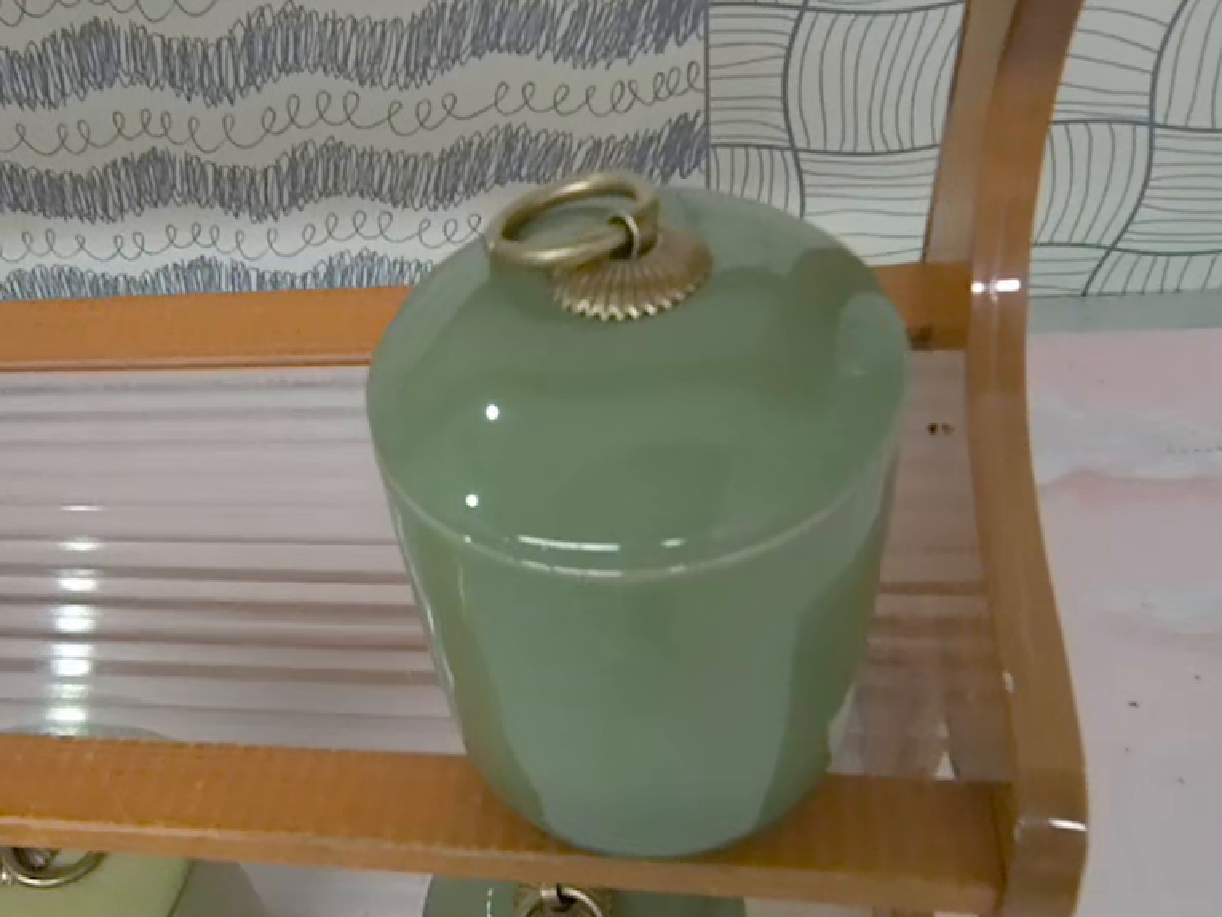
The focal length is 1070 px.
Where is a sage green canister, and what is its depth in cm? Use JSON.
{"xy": [638, 377], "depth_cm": 13.3}
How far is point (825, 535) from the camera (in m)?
0.135
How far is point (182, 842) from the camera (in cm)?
20.2
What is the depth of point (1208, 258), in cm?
46.4
